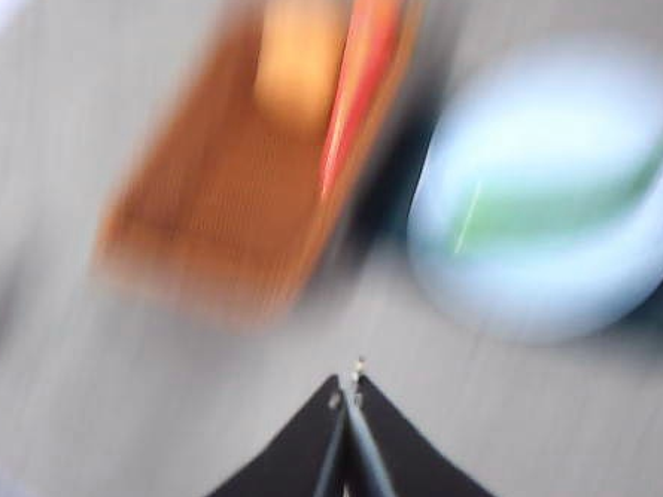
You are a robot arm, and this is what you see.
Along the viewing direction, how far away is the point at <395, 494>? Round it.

8 centimetres.

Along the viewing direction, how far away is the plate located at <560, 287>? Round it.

48 centimetres.

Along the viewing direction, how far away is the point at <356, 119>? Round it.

54 centimetres.

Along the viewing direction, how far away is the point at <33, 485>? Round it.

52 centimetres.

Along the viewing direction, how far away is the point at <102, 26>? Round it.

80 centimetres.

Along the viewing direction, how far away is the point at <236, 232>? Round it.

58 centimetres.

